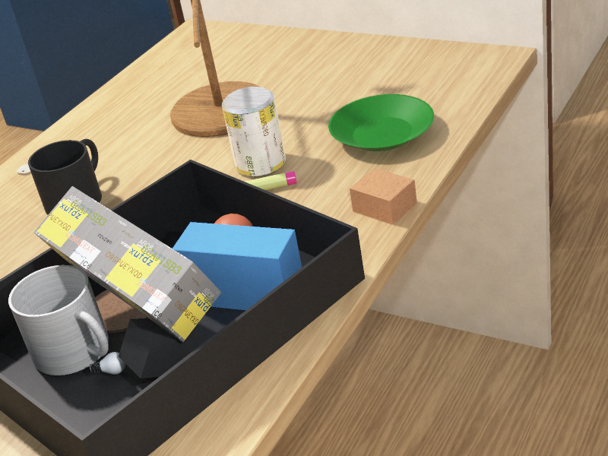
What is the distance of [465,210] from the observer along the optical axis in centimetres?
189.4

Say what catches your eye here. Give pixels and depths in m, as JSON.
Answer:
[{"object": "can", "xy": [254, 131], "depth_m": 1.388}, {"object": "box", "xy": [241, 259], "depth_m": 1.142}]

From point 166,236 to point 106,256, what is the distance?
25.4 centimetres

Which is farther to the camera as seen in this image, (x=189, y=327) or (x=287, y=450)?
(x=287, y=450)

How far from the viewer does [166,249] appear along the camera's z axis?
3.502 ft

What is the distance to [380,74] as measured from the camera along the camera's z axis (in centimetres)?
163.6

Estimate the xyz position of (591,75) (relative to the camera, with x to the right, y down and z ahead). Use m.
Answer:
(0.818, -0.433, 2.864)

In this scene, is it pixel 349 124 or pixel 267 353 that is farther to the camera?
pixel 349 124

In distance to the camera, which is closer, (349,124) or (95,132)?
(349,124)

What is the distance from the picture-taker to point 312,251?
125.3 centimetres

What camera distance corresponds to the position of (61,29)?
3.029 metres

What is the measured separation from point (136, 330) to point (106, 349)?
4.5 cm

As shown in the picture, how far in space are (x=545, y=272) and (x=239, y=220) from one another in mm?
835

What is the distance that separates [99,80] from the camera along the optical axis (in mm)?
3213

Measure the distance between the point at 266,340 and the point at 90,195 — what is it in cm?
44.1

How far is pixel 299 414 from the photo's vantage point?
1.957 m

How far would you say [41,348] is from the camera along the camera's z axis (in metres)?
1.119

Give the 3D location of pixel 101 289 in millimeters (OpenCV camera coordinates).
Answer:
(-255, 77, 1269)
